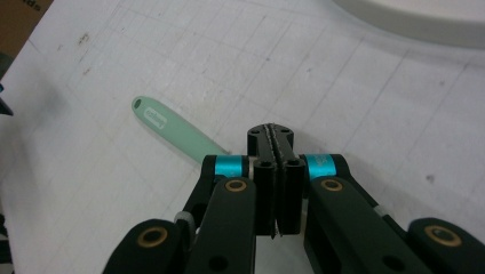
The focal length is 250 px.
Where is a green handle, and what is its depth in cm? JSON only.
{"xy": [157, 117], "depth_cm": 15.8}
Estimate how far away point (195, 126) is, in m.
0.141
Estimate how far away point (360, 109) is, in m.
0.099
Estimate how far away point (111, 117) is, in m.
0.187
